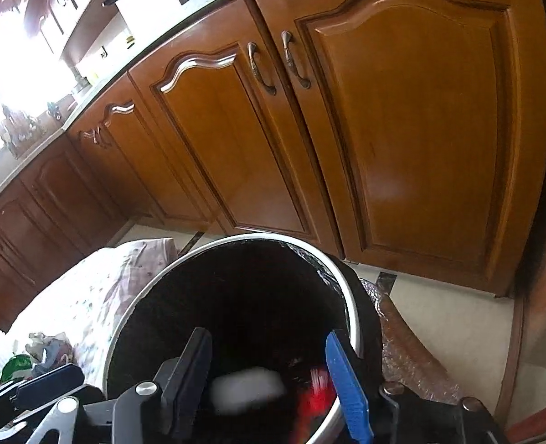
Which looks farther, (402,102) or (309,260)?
(402,102)

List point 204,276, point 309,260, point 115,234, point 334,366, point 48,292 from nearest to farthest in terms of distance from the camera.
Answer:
point 334,366 < point 309,260 < point 204,276 < point 48,292 < point 115,234

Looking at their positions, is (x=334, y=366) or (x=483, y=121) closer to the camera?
(x=334, y=366)

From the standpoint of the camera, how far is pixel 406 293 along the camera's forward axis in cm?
63.1

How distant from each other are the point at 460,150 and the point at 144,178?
1.05 metres

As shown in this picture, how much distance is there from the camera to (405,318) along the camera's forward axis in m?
0.58

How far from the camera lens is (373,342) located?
0.13m

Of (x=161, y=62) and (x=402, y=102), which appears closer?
(x=402, y=102)

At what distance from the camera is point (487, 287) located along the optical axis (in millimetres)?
488

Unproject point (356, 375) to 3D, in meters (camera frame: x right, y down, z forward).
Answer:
(0.028, 0.050, 0.079)

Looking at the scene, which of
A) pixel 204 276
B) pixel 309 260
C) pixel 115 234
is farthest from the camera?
pixel 115 234

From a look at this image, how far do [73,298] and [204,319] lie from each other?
0.23m

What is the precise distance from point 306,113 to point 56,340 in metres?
0.51

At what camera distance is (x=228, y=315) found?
0.25m

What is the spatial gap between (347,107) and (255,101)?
18.5 centimetres

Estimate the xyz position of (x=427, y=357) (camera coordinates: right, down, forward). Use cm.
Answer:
(24.5, 20.1, 35.1)

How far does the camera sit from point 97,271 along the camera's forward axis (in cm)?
33.4

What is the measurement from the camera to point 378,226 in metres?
0.58

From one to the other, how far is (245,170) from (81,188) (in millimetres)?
1151

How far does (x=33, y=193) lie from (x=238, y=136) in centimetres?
124.3

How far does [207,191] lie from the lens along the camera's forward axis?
2.805ft

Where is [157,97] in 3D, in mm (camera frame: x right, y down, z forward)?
(-297, -340, 647)

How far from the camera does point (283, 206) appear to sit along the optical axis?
717 mm
